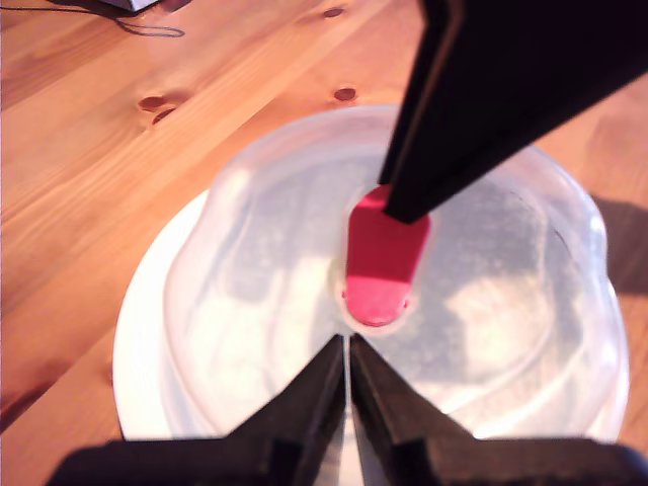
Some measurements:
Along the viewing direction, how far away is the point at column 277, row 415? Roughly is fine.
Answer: It's roughly 9cm from the lens.
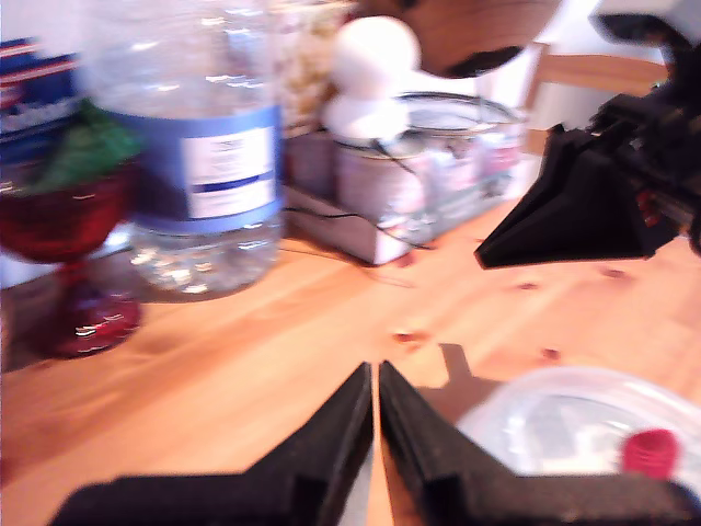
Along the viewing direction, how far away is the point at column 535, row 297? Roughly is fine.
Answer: It's roughly 51cm from the lens.
